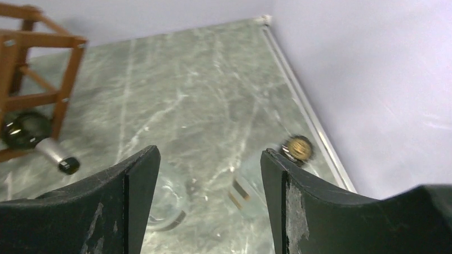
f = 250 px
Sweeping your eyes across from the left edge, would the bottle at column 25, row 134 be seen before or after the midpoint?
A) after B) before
B) before
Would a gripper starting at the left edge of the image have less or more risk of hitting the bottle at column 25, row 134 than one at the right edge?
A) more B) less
A) more
